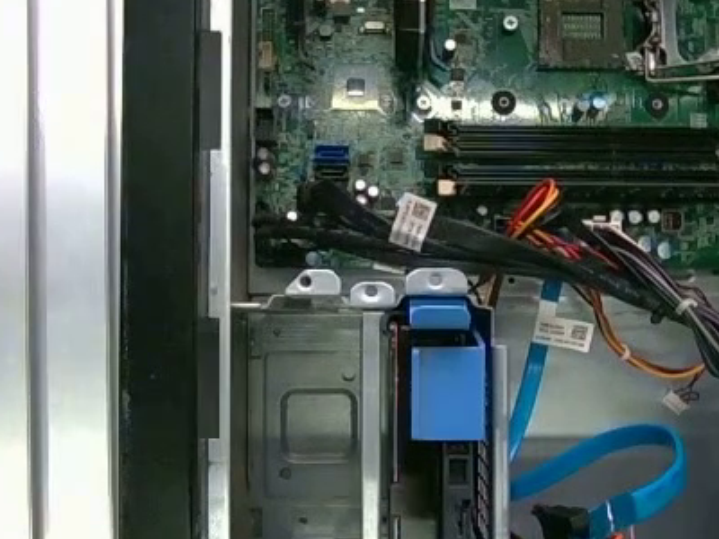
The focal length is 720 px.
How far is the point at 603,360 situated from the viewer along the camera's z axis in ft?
1.151

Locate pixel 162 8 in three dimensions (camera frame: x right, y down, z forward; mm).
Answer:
(-51, -67, 190)

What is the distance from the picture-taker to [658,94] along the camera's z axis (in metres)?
0.342

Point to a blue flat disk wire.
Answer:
[655, 435]

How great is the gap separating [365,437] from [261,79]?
0.684ft

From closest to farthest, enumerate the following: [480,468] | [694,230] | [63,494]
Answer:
1. [480,468]
2. [694,230]
3. [63,494]

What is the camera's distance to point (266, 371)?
0.355m

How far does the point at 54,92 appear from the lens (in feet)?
1.223

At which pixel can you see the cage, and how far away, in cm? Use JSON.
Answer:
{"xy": [308, 423], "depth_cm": 35.2}

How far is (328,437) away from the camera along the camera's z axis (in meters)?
0.352

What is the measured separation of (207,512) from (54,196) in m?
0.237

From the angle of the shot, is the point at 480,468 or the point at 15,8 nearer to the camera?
the point at 480,468

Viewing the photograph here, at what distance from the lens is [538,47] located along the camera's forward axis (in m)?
0.347

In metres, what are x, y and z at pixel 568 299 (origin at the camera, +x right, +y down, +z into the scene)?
(0.097, 0.014, 0.323)

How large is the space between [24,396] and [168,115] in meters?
0.236

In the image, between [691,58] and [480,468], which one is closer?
[480,468]

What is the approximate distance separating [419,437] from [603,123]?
0.214m

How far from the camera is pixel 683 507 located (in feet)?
1.133

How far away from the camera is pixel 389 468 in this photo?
20.3 cm
